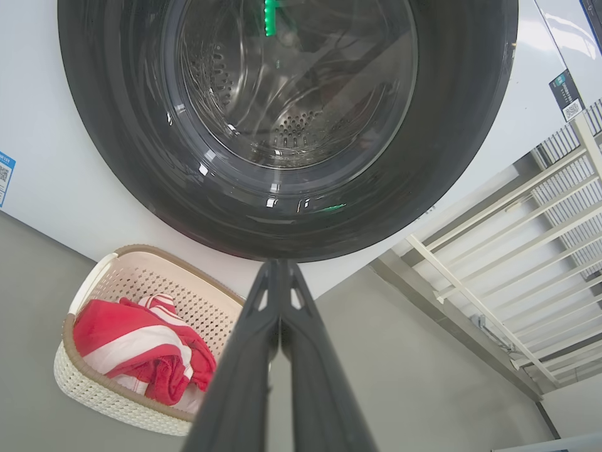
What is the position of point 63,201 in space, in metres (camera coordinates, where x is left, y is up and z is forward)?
(0.378, 0.040, 0.454)

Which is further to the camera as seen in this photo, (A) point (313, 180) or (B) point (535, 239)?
(B) point (535, 239)

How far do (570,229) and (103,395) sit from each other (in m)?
2.074

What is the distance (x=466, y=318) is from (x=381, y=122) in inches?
81.22

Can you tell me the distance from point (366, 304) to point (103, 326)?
1.124 metres

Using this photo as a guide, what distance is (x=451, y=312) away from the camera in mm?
1924

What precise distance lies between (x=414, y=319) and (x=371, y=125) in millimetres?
1477

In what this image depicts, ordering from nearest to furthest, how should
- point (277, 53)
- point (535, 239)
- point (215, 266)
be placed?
point (277, 53), point (215, 266), point (535, 239)

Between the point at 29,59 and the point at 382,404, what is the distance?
3.752ft

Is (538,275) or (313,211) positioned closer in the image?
(313,211)

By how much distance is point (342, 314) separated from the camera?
1118mm

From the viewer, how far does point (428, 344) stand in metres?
1.551

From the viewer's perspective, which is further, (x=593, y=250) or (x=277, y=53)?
(x=593, y=250)

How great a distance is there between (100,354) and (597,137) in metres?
1.925

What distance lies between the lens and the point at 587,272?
1806 mm

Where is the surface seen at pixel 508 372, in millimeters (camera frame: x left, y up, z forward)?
(-1461, -1030, 2134)

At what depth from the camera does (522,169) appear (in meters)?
1.511

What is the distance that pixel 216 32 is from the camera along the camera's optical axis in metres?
0.374

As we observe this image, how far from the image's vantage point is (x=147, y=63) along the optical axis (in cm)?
35.0

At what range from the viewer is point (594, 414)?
81.03 inches

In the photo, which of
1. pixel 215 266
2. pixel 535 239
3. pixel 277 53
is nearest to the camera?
pixel 277 53

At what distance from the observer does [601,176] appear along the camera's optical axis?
139.9 centimetres

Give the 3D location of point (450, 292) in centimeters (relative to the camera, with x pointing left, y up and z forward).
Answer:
(-91.9, -41.1, 190.3)
